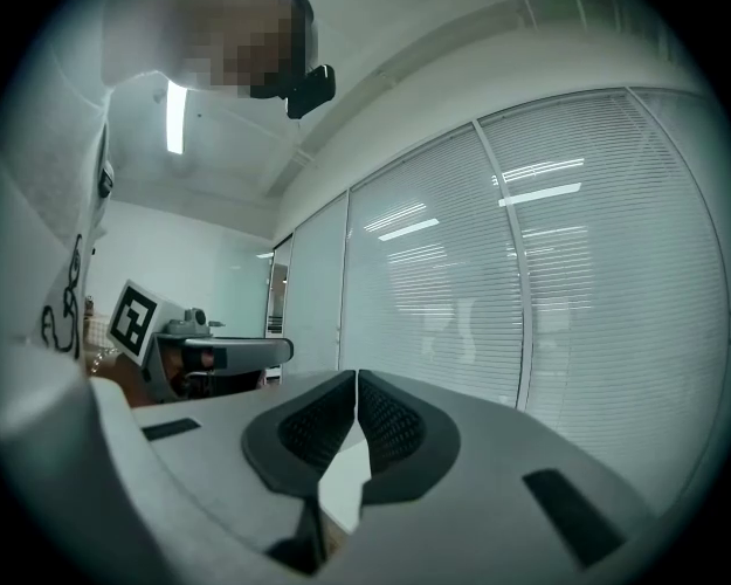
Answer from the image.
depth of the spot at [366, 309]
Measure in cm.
~110.7 cm
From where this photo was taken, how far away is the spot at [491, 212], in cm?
~66.0 cm
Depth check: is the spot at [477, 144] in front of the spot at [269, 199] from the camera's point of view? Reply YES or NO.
YES
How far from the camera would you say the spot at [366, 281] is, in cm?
~113.8 cm
